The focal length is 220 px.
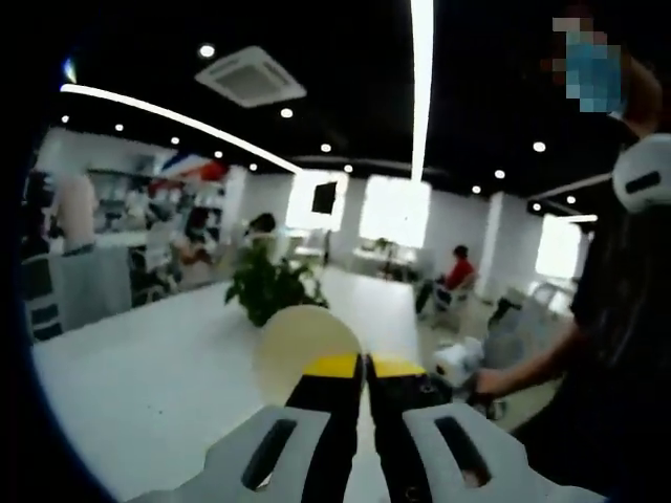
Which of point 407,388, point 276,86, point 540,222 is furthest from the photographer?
point 540,222

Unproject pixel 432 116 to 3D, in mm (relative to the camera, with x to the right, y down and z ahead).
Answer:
(1032, -1965, 2542)

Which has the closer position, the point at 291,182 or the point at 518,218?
the point at 518,218

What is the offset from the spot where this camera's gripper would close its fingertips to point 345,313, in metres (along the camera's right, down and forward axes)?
(-0.066, 0.246, 1.030)

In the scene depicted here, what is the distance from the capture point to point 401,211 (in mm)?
5307

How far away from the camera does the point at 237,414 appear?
38.2cm

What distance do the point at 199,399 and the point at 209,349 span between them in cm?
24.7

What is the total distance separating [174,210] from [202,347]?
433.0 centimetres

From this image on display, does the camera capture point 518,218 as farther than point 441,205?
No

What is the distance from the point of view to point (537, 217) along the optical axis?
3970mm

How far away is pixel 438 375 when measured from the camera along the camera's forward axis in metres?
0.320

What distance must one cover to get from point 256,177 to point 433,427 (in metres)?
6.985

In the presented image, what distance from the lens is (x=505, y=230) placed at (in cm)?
419.1

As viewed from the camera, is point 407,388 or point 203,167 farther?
point 203,167

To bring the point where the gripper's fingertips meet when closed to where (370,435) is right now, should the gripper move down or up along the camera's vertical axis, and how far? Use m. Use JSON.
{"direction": "down", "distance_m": 0.374}

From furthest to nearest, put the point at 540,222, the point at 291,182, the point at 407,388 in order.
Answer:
the point at 291,182, the point at 540,222, the point at 407,388

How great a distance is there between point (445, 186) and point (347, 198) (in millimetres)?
2489

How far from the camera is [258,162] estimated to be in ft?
17.598

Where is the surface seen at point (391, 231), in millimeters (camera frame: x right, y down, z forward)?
(806, -648, 5376)

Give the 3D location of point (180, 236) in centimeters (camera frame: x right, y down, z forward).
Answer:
(-211.9, -25.5, 203.0)

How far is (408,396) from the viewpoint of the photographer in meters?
0.071

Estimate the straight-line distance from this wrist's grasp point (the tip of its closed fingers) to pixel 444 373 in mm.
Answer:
262

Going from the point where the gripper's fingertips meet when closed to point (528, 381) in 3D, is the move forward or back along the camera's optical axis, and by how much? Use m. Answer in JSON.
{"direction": "forward", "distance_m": 0.149}

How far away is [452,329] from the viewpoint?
282.4cm

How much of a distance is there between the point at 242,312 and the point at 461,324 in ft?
10.077

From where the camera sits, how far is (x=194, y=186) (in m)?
3.750

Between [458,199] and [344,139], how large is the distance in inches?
122.07
